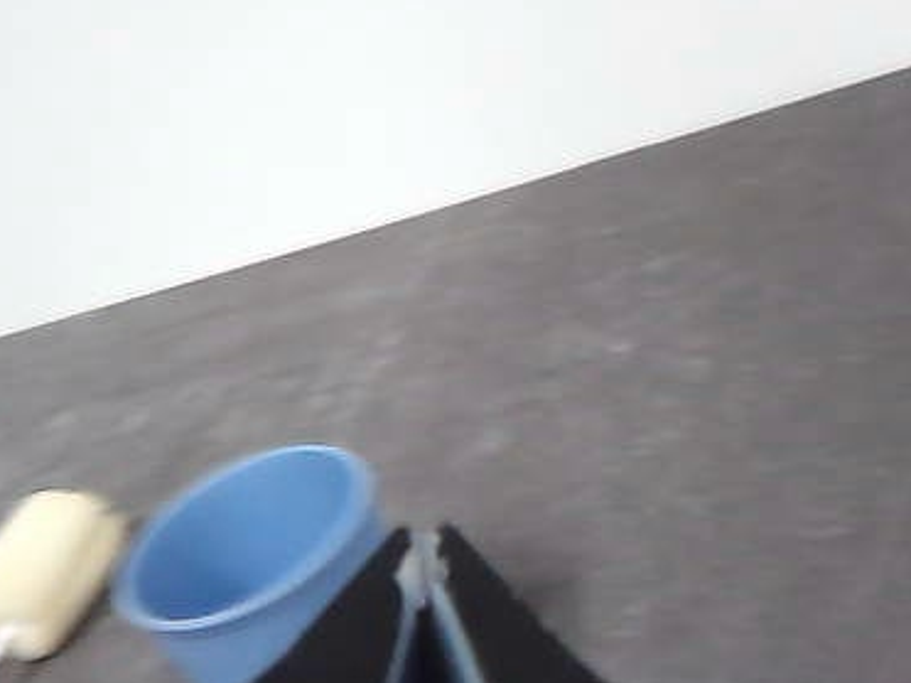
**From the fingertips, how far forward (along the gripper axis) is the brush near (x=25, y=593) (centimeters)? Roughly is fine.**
33

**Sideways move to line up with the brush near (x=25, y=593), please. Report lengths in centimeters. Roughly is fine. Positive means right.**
-19

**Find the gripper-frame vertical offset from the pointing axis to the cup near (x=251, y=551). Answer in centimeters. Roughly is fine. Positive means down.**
13

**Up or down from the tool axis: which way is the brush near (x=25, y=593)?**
down

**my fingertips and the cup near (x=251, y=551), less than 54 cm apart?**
yes

